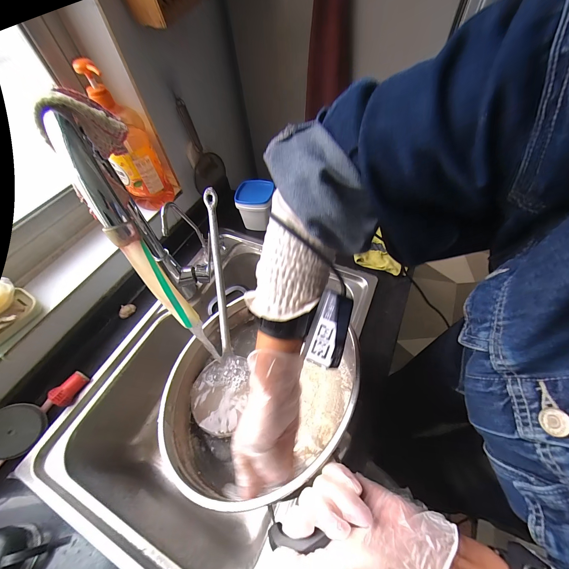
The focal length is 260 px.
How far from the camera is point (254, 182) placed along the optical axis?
653mm

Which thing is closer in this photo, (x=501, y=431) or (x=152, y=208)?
(x=501, y=431)

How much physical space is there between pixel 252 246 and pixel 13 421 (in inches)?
21.70

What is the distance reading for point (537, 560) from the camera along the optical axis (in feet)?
0.515

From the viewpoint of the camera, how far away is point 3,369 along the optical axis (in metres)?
0.435

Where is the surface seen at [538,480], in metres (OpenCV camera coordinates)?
(0.176, 0.136, 0.178)

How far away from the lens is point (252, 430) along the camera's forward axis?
9.54 inches

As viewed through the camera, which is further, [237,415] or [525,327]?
[237,415]

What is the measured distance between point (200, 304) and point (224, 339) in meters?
0.181

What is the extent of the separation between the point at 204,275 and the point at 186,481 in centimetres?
36.2

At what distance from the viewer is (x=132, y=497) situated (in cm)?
46.4

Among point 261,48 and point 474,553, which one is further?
point 261,48

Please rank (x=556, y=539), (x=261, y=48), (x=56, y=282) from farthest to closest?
(x=261, y=48)
(x=56, y=282)
(x=556, y=539)

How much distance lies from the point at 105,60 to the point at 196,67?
0.295 metres

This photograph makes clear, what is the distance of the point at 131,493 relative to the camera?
479 millimetres

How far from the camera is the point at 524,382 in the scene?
0.172 meters

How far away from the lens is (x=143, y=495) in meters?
0.487

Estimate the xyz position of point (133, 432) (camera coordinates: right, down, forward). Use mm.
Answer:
(-349, 343, 594)

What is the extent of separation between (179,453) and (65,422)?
29.4cm

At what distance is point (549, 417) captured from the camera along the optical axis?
0.525 ft

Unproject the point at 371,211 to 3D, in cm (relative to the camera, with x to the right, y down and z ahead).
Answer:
(7.3, -6.2, 21.6)

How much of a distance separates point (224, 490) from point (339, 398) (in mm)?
185

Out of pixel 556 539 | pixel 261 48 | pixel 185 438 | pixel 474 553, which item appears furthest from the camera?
pixel 261 48
